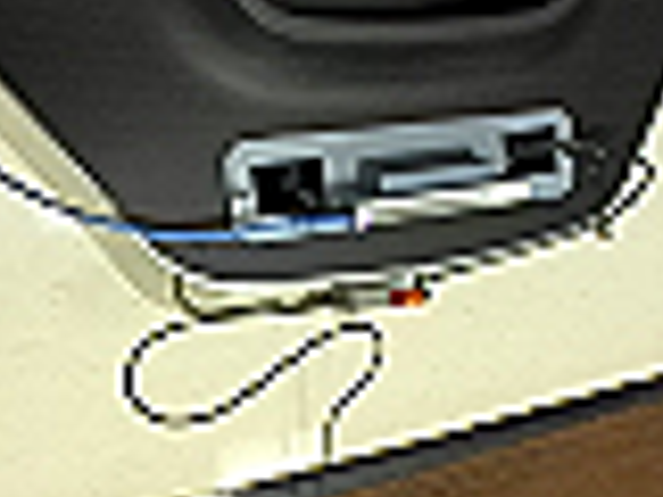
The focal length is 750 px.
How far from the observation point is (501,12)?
426 millimetres

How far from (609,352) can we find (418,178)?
0.700m

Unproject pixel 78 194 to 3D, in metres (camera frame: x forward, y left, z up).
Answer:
(0.422, 0.137, 0.029)

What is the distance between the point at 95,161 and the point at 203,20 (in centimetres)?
8.6

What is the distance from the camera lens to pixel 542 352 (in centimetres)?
95.2

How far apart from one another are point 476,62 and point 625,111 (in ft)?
0.393

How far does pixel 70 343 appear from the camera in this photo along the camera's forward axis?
2.463 ft

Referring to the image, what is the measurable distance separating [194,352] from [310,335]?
130mm

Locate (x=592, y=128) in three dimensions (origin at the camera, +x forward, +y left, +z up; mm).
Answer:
(477, -167, 77)

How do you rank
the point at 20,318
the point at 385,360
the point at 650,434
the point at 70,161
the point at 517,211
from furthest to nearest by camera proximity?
1. the point at 650,434
2. the point at 385,360
3. the point at 20,318
4. the point at 517,211
5. the point at 70,161

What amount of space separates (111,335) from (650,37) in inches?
21.91

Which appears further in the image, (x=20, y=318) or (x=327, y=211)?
(x=20, y=318)

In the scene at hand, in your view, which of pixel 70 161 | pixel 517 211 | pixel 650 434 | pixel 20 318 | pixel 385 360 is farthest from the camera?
pixel 650 434

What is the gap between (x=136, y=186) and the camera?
0.383 m

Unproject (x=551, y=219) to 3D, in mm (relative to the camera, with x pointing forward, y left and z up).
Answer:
(473, -140, 18)

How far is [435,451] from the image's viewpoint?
3.048 feet

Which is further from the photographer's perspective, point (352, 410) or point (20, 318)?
point (352, 410)

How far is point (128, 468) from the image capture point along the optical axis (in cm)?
79.9

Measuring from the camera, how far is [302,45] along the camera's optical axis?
388mm

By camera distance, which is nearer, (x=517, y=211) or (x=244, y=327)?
(x=517, y=211)

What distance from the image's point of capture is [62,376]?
2.476 feet

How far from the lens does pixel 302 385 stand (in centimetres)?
84.7

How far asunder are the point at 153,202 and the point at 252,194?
0.051 m
